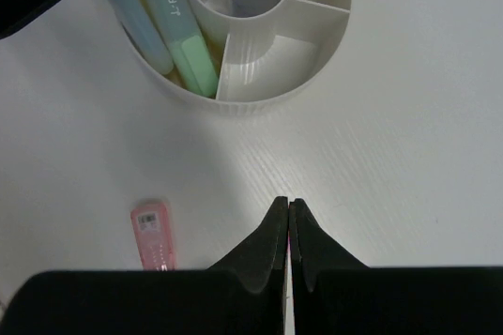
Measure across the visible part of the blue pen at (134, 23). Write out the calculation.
Physical size: about 1.3 cm
Edge pixels: (125, 28), (147, 16)
Size in pixels = sqrt((147 - 125)^2 + (28 - 16)^2) = 25 px
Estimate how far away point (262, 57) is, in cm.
31.6
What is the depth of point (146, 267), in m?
0.29
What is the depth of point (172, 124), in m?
0.30
